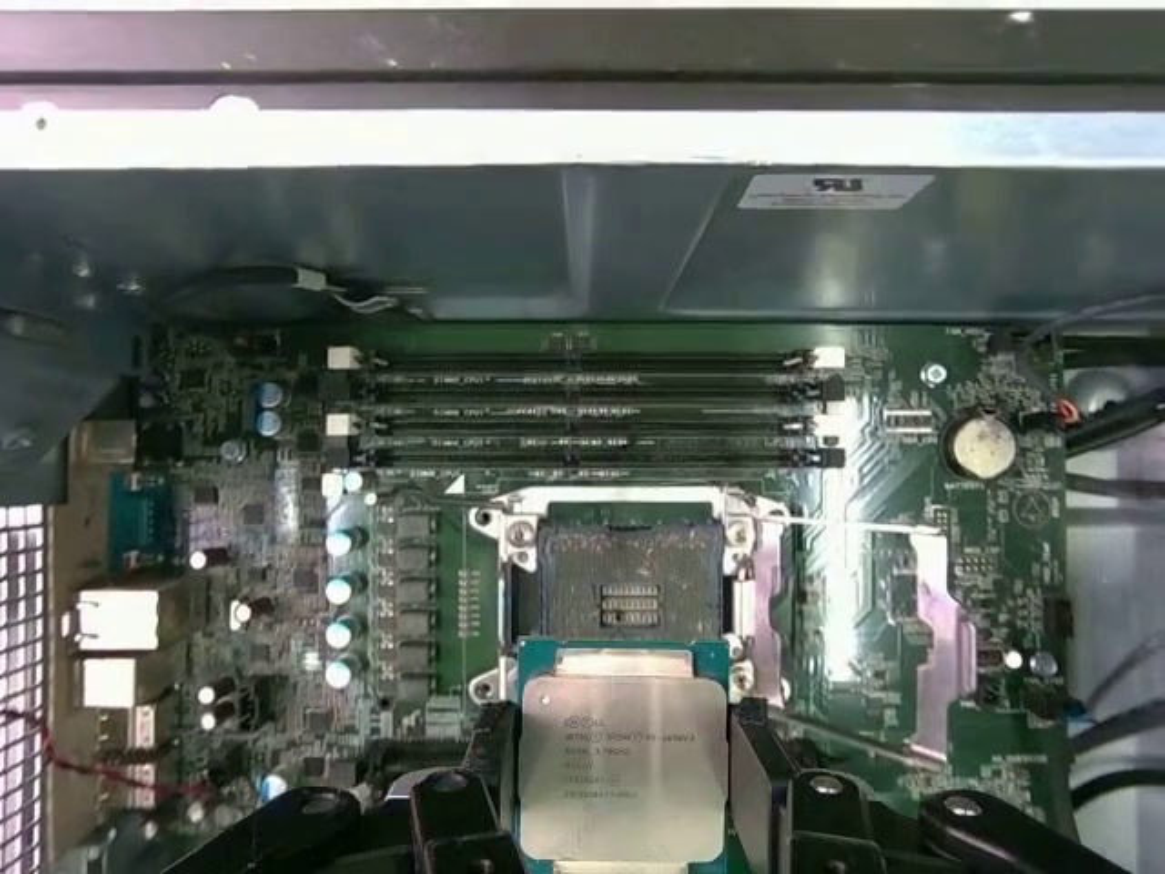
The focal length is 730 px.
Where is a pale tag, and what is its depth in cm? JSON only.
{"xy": [836, 192], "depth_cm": 12.6}
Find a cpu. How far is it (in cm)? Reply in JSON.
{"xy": [619, 754], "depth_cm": 14.9}
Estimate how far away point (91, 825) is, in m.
0.211
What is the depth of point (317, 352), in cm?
23.4
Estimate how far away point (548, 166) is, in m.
0.087
